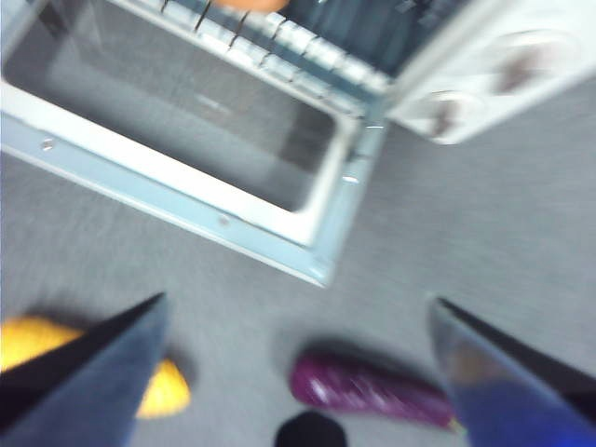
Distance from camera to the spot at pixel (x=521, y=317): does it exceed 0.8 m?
nope
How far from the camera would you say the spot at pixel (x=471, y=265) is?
0.391 m
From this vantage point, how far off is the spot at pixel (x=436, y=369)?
0.097 m
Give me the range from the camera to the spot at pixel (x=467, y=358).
0.090 m
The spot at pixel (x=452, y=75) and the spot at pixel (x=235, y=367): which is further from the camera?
the spot at pixel (x=235, y=367)
